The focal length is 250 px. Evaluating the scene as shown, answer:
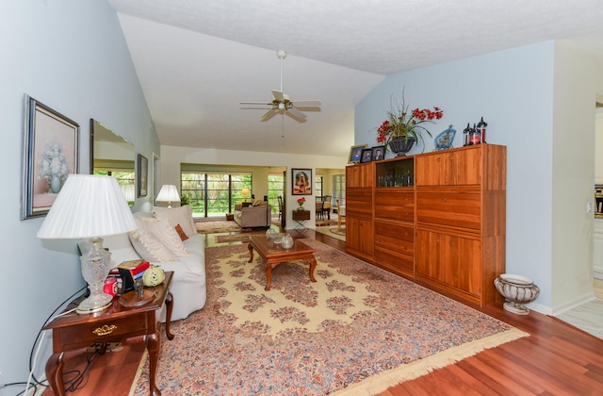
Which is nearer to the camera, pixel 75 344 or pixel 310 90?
pixel 75 344

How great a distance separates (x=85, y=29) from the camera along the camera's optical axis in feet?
7.14

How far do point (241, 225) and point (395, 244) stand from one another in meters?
5.33

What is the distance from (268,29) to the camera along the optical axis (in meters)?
2.84

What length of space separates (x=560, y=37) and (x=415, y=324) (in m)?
3.07

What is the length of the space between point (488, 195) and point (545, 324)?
1272 mm

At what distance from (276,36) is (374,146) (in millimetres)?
2455

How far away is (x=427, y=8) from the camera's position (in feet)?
7.38

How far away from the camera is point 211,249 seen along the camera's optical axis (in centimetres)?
518

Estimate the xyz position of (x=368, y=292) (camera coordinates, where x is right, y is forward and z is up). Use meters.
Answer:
(0.80, 2.99, -1.13)

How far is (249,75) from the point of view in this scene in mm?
4145

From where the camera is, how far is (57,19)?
174 centimetres

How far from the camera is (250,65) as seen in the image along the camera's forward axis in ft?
12.7

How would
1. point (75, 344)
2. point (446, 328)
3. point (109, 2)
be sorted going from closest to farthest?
1. point (75, 344)
2. point (446, 328)
3. point (109, 2)

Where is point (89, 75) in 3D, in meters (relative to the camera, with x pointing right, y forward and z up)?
(-1.92, 2.28, 1.11)

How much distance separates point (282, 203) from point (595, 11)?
7.85 metres

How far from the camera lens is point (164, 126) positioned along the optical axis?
591 centimetres

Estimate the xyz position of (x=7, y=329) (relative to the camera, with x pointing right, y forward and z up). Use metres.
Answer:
(-1.53, 1.31, -0.69)

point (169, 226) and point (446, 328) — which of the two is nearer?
point (446, 328)

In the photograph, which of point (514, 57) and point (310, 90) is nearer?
point (514, 57)

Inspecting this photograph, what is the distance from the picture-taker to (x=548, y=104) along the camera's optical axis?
247 centimetres

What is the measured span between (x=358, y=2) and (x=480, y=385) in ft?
10.1

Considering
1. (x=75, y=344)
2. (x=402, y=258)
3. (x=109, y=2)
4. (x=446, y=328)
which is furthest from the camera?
(x=402, y=258)
